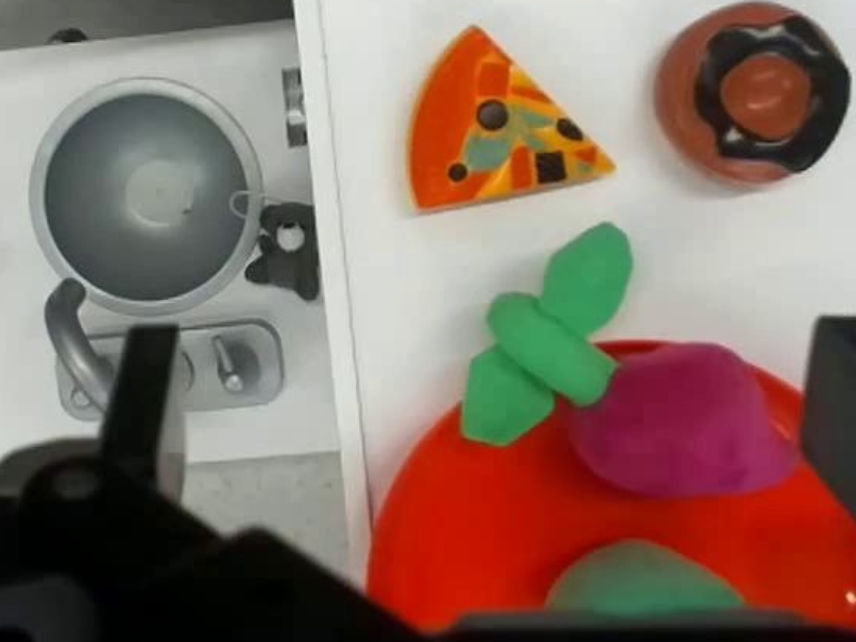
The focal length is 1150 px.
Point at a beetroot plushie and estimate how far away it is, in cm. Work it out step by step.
Location: (684, 424)
Endpoints: (505, 294), (694, 495)
Size in the image = √((694 - 505)² + (495 - 294)²) = 276 px
Real size ≈ 8.9 cm
Distance = focal length × real size / size in the image = 1150 × 8.9 / 276 = 37.1 cm
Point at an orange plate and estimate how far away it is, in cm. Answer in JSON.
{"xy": [458, 539], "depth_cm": 40.9}
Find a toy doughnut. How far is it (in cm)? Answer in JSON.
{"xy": [747, 96], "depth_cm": 37.2}
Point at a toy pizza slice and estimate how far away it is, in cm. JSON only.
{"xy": [497, 133], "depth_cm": 39.1}
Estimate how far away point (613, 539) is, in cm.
40.8
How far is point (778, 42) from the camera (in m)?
0.371
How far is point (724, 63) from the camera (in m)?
0.373
